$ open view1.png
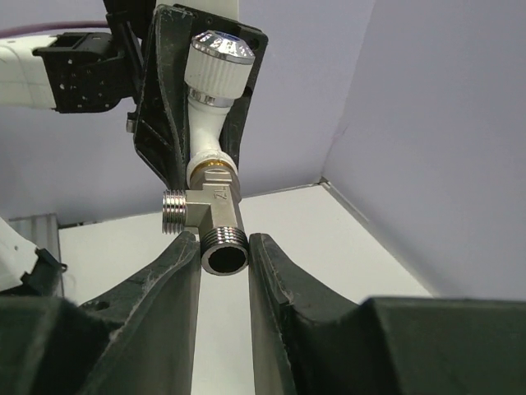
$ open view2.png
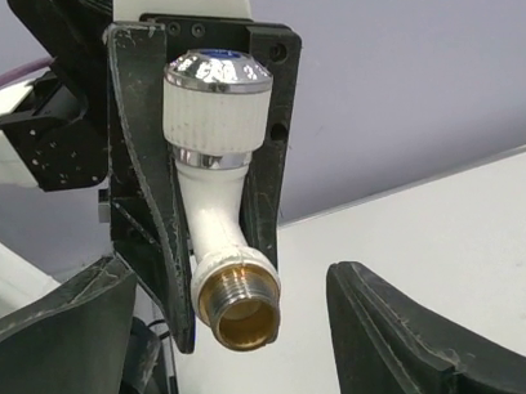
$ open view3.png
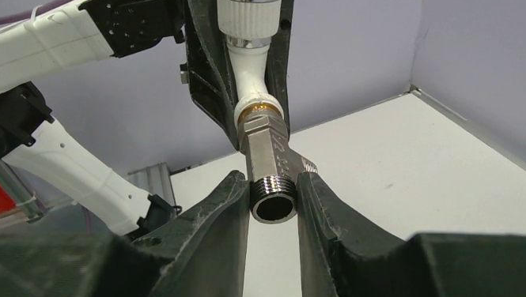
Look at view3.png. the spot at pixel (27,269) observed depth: 3.3 cm
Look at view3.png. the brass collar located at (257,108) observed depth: 17.8 cm
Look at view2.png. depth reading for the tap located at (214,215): 20.0 cm
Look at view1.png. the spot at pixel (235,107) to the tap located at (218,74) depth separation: 3.7 cm
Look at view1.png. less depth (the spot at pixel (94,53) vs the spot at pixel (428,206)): the spot at pixel (94,53)
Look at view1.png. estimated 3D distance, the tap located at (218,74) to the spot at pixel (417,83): 67.7 cm
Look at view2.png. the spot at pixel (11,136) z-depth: 34.7 cm
